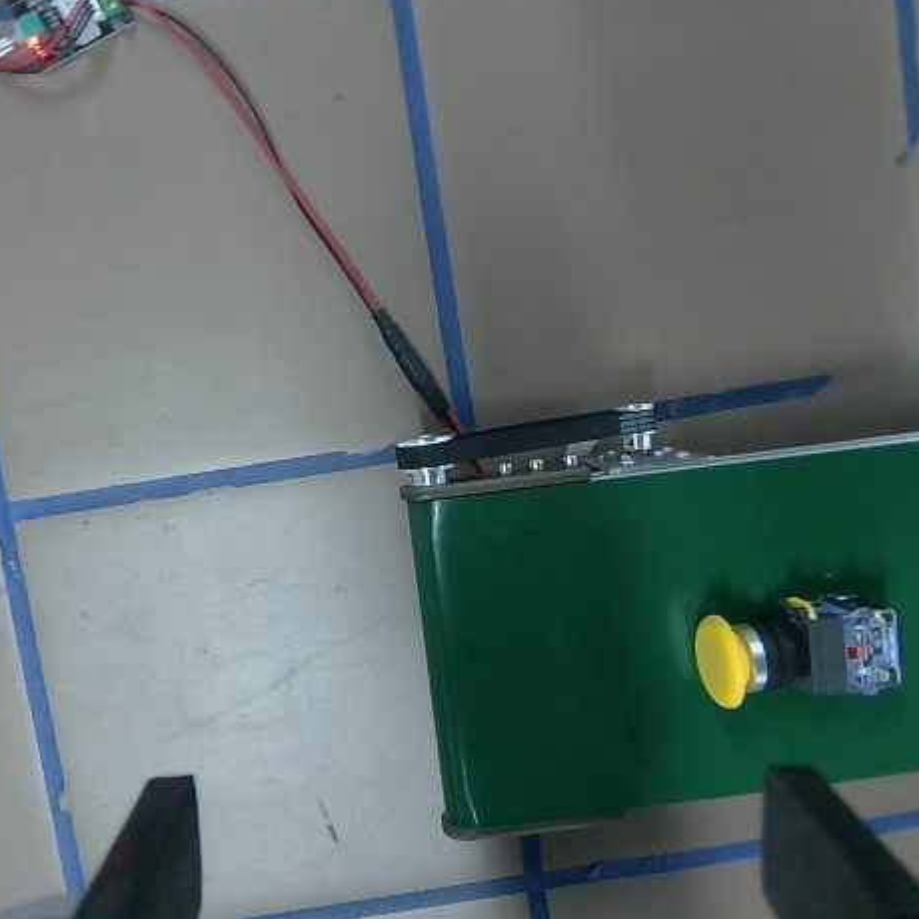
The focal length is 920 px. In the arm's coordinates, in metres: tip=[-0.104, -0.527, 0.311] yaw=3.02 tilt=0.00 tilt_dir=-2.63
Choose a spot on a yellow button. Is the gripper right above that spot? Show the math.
Yellow button: at (726, 666)
Spot straight below the gripper: (428, 533)
Gap right in the image: about 0.128 m
Gap up in the image: about -0.057 m
Image right, in the arm's axes = (cos(yaw), sin(yaw)) = (cos(3.02), sin(3.02)) = (-0.993, 0.121)
Image up, in the arm's axes = (-sin(yaw), cos(yaw)) = (-0.121, -0.993)
Move = gap right * image right + gap up * image up = 0.128 * (-0.993, 0.121) + (-0.057) * (-0.121, -0.993) = (-0.120, 0.072) m
Target = tip + move = (-0.104, -0.527) + (-0.120, 0.072) = (-0.224, -0.455) m
Length of the move = sqrt((-0.120)^2 + 0.072^2) = 0.140 m
Lined up (within 0.02 m)? 0.140 >= 0.02, so no
